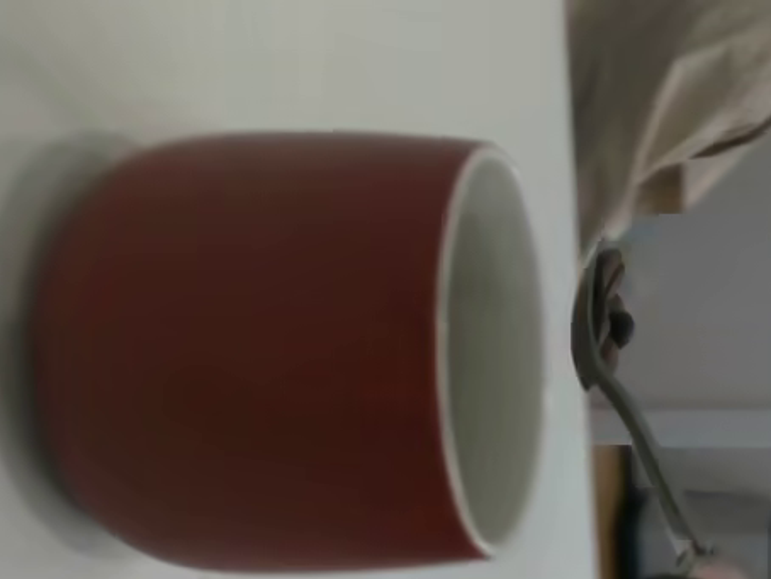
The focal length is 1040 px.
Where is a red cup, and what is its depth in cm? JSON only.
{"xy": [265, 354], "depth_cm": 18.7}
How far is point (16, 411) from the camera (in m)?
0.22
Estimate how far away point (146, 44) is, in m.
0.26
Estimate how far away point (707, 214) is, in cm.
154.1
